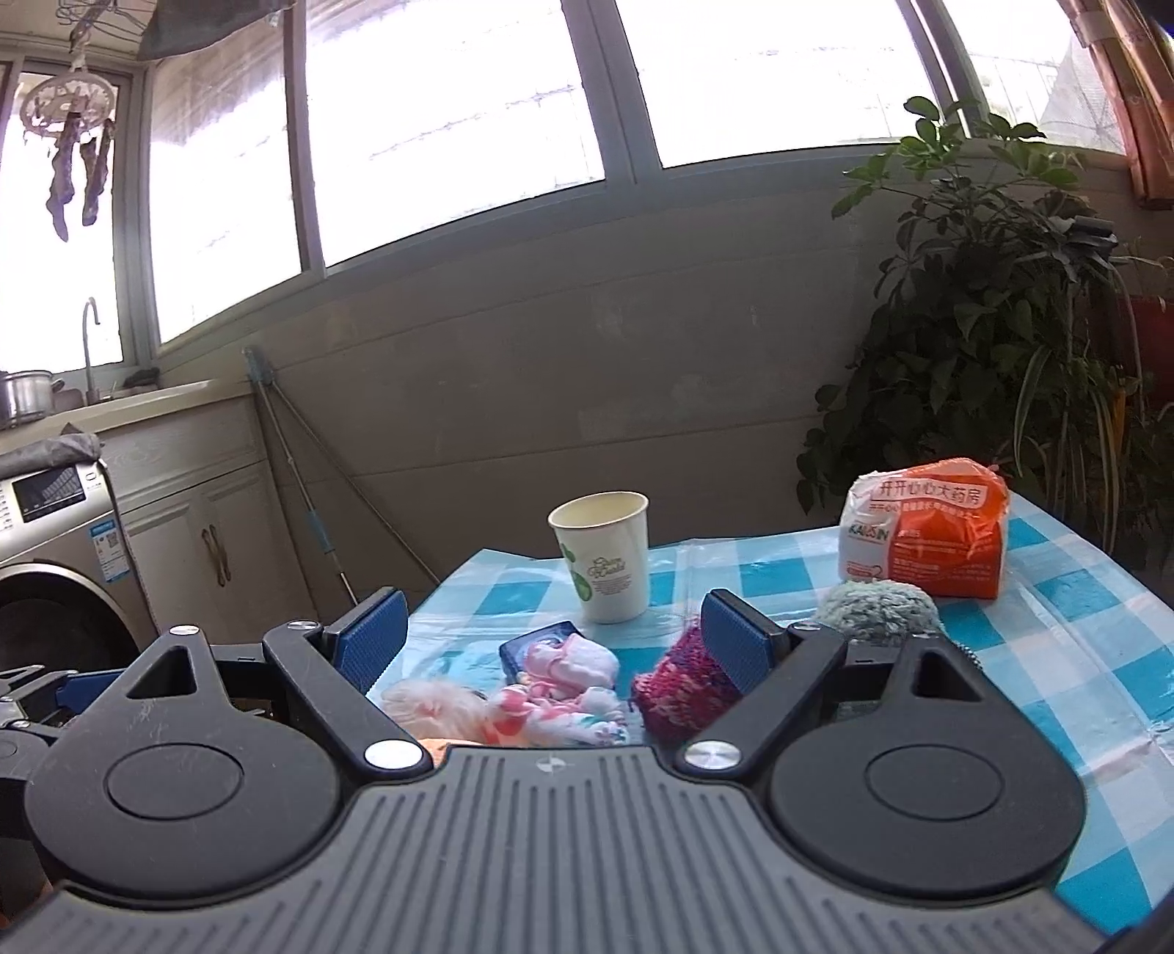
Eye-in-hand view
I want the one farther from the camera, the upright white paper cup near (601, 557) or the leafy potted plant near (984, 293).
leafy potted plant
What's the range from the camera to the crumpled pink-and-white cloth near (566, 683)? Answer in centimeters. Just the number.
25.6
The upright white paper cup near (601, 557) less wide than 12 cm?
yep
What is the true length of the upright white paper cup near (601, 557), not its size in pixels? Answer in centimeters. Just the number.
9.9
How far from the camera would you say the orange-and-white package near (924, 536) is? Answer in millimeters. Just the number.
288
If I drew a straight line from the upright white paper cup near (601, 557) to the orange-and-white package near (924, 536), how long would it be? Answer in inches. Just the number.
8.6
